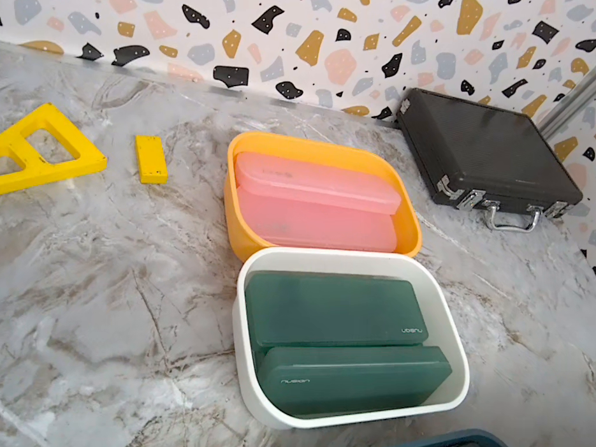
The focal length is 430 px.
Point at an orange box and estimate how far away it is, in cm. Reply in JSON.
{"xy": [287, 146], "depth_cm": 54.1}
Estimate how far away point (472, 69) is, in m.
0.761
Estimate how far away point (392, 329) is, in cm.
44.7
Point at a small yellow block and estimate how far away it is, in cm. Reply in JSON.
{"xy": [151, 160], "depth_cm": 50.0}
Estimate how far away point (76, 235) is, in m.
0.433
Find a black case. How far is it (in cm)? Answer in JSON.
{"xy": [487, 160], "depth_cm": 69.5}
